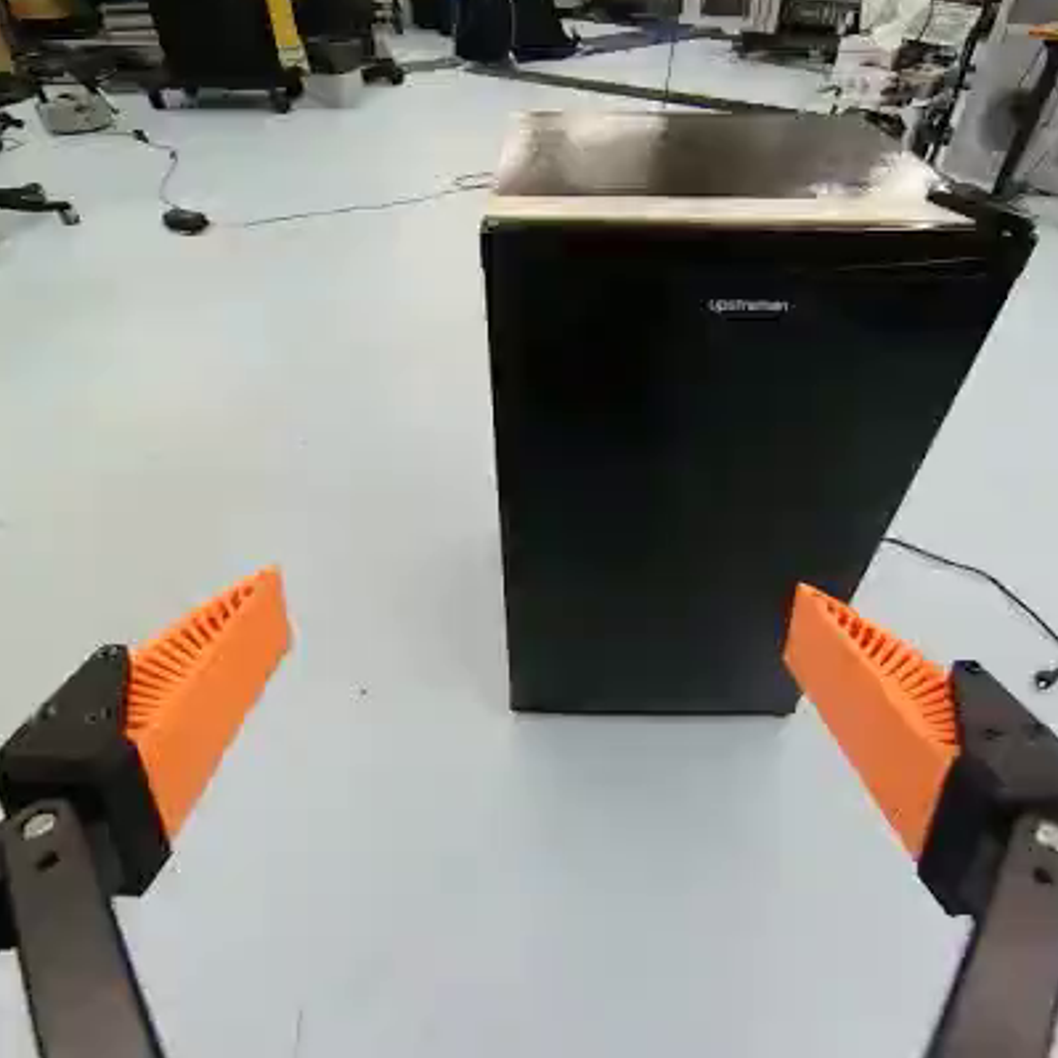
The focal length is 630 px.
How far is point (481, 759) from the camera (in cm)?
94.1
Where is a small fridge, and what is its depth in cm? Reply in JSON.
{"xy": [735, 430], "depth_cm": 64.0}
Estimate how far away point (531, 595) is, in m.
0.818
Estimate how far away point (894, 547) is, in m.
1.300
